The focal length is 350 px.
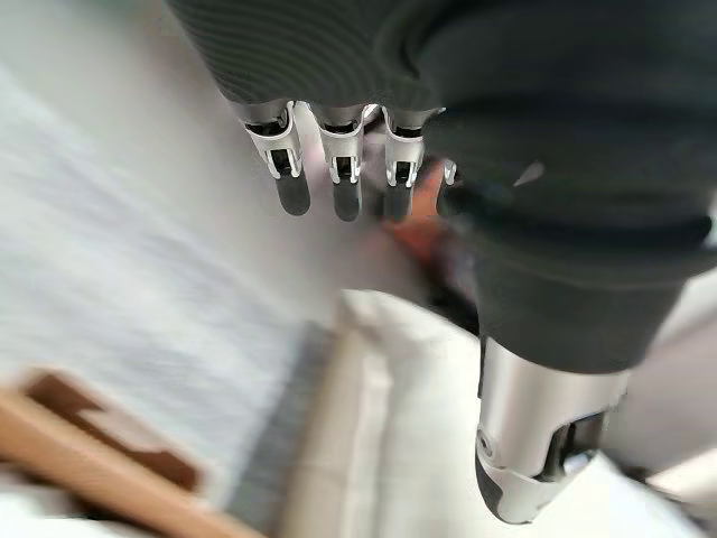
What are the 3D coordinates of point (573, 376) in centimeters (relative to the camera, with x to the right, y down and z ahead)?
(3.7, 1.6, 6.3)

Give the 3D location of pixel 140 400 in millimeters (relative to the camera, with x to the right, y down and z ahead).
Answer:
(-388, 191, 595)

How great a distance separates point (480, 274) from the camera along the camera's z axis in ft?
0.227

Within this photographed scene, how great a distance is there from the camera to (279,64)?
0.225 ft

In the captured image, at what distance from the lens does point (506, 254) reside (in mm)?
61

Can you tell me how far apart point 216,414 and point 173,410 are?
8.1cm

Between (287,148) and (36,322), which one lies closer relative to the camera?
(287,148)

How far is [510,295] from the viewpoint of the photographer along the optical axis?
64 millimetres

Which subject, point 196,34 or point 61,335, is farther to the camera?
point 61,335

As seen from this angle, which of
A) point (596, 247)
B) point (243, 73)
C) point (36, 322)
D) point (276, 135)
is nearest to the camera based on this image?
point (596, 247)

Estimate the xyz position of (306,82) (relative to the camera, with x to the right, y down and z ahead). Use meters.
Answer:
(-0.013, -0.043, 0.072)

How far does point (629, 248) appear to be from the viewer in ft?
0.167

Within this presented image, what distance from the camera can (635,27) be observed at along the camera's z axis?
0.134ft

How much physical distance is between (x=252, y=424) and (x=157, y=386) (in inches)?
7.77

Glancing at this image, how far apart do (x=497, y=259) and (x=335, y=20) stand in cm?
4.9

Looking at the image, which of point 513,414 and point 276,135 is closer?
point 513,414

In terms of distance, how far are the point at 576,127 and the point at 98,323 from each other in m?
0.782

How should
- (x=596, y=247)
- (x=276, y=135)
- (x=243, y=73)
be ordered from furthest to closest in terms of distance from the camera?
(x=276, y=135) → (x=243, y=73) → (x=596, y=247)

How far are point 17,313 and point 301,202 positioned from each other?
25.31 inches

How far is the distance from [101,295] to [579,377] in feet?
2.680

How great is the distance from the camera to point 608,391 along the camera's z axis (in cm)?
6.5

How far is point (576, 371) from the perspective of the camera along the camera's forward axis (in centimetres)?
6.2

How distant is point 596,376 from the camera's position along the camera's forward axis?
0.203 feet
